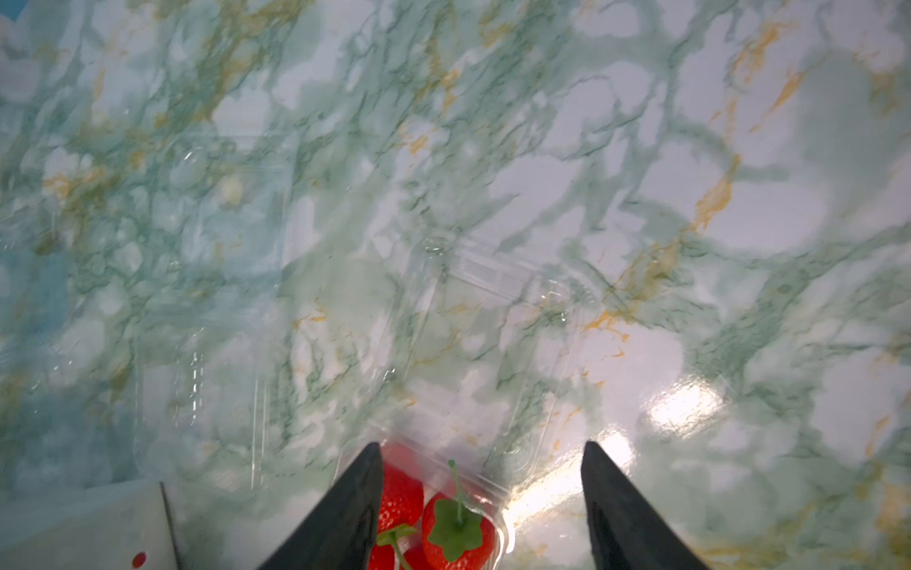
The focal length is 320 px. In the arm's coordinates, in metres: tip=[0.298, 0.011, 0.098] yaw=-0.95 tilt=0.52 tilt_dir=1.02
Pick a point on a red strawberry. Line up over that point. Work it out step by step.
Red strawberry: at (384, 553)
Going straight down, the gripper lands at: (505, 378)
Error right in the picture ~ -0.059 m
Error up in the picture ~ -0.079 m
Picture right, in the arm's axes = (cos(yaw), sin(yaw)) = (cos(-0.95), sin(-0.95)) = (0.582, -0.813)
Picture up, in the arm's axes = (-sin(yaw), cos(yaw)) = (0.813, 0.582)
Move = error right * picture right + error up * picture up = -0.059 * (0.582, -0.813) + (-0.079) * (0.813, 0.582) = (-0.099, 0.002) m
Goal = tip + move = (0.298, 0.011) + (-0.099, 0.002) = (0.199, 0.013) m
Length of the move = sqrt((-0.099)**2 + 0.002**2) = 0.099 m
Lined up before moving (within 0.02 m)? 0.099 >= 0.02, so no
